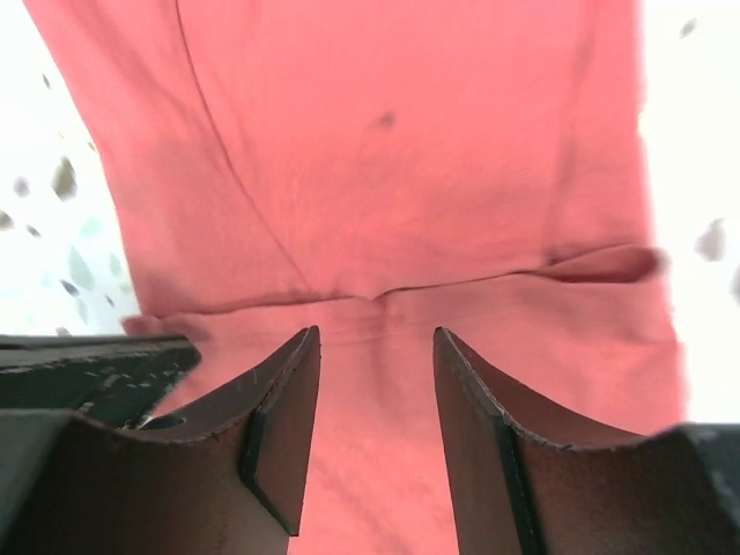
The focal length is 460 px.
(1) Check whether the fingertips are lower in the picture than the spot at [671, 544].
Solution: No
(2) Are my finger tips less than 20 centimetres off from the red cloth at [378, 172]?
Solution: Yes
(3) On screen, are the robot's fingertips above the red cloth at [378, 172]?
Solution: No
